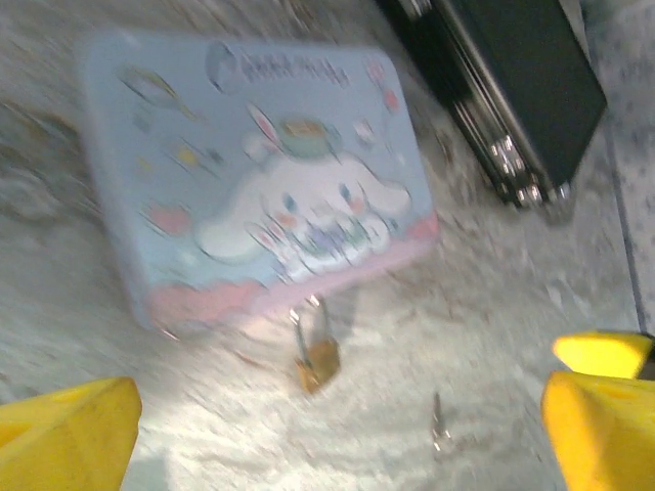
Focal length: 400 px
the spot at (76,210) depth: 8.1 inches
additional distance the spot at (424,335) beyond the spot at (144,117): 6.8 inches
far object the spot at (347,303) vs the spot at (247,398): The spot at (347,303)
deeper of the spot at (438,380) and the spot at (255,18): The spot at (438,380)
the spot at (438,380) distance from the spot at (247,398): 6.7 inches
